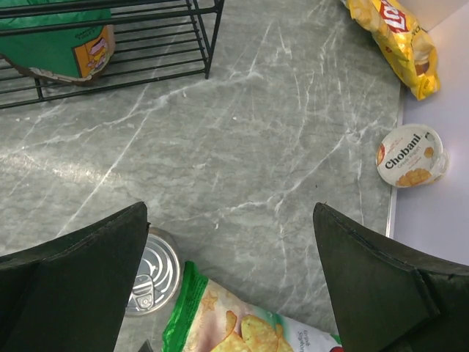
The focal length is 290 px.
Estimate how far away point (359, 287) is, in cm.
9.2
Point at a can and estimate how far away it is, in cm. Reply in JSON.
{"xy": [150, 275], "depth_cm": 26.1}
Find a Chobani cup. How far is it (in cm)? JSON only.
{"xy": [410, 155], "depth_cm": 41.4}
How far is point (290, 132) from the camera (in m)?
0.427
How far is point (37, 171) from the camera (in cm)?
34.8
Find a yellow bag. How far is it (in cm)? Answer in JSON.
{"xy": [396, 40], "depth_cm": 40.3}
